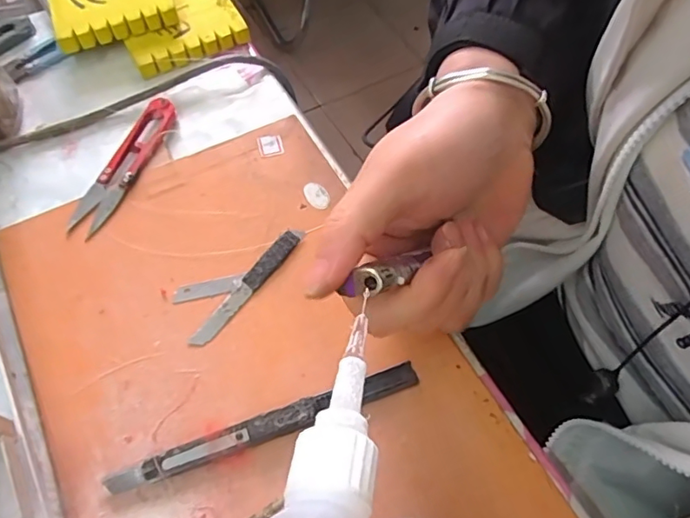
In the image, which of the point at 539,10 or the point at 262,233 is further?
the point at 262,233

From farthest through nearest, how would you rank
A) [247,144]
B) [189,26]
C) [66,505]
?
1. [189,26]
2. [247,144]
3. [66,505]

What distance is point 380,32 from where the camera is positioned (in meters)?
1.421

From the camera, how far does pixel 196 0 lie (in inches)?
15.25

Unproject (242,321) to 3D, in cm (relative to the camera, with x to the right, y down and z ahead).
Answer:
(-5.2, 3.2, 27.1)

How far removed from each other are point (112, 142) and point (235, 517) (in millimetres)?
235

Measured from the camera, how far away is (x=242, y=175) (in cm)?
31.9

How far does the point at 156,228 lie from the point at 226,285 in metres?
0.057

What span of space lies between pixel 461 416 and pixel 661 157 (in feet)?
0.447

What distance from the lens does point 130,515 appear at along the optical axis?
22.5cm

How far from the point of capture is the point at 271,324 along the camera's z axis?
271 millimetres

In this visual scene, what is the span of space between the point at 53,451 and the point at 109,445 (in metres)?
0.024

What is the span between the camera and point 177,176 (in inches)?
12.51

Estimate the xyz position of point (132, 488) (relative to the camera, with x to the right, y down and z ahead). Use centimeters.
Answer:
(-9.2, 9.9, 23.0)

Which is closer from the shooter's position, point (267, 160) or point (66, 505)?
point (66, 505)

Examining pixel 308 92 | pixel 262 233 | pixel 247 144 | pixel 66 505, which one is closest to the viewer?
pixel 66 505

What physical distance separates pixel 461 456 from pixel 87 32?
34.5cm

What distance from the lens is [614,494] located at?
0.300 meters

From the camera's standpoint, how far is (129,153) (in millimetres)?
324

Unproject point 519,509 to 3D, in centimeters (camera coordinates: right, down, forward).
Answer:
(7.3, 10.5, 22.4)

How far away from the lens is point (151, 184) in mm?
313

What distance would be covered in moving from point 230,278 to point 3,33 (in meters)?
0.267

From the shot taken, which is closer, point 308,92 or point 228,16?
point 228,16
